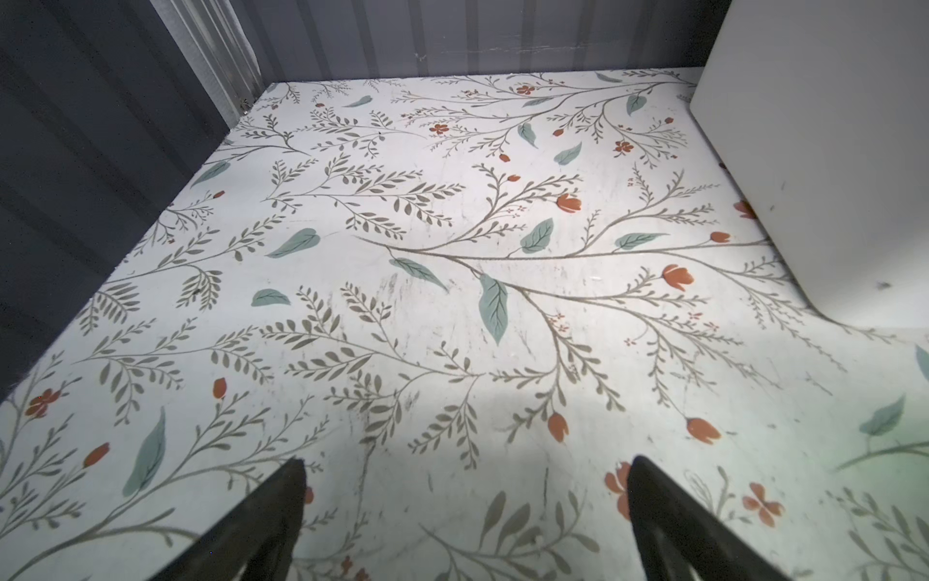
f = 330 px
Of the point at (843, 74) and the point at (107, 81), the point at (107, 81) is lower.
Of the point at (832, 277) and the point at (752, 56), the point at (832, 277) is lower.
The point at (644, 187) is 0.000 m above the table.
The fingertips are 0.036 m off the table.
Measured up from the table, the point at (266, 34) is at 0.023 m.
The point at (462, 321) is 0.000 m above the table.
